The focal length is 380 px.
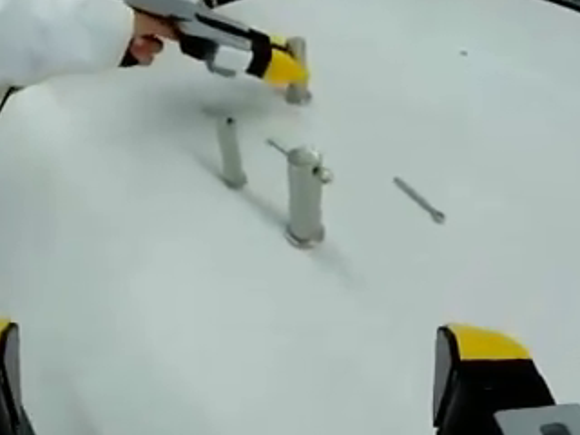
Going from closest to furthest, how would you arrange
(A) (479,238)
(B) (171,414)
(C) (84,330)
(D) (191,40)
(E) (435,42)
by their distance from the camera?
1. (B) (171,414)
2. (C) (84,330)
3. (A) (479,238)
4. (D) (191,40)
5. (E) (435,42)

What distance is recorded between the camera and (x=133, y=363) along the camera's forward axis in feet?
0.616

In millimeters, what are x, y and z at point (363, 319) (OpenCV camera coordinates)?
(42, 57, 207)

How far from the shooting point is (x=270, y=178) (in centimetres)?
29.3

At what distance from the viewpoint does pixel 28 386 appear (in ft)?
0.551

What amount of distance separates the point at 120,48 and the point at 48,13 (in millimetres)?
70

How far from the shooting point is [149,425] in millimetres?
164

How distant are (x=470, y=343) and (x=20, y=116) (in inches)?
20.87

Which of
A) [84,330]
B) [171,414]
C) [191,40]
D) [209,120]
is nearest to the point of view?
[171,414]

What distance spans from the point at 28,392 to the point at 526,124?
1.520 feet

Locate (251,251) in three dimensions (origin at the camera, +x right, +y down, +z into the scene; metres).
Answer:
(-0.024, 0.022, 0.245)

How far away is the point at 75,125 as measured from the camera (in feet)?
1.217

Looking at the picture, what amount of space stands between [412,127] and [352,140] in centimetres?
6.2

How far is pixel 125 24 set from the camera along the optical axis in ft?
0.864

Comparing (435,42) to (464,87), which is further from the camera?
(435,42)

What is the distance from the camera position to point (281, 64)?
325mm

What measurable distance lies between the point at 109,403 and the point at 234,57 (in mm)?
274

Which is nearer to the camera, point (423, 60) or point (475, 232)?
point (475, 232)

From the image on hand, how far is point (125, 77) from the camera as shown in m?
0.452

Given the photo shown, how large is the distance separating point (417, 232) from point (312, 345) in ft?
0.341

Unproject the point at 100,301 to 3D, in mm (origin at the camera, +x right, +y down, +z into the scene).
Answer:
(-115, 56, 215)

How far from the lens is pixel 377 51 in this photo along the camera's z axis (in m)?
0.459

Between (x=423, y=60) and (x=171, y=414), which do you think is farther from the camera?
(x=423, y=60)
